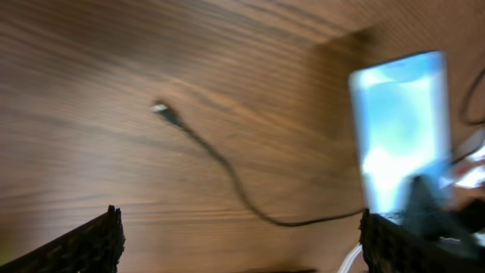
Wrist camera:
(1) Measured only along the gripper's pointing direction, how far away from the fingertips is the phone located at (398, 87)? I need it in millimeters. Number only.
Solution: 129
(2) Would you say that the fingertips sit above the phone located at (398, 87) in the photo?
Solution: No.
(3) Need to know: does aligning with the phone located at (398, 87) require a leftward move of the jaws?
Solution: No.
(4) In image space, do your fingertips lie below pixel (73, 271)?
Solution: No.
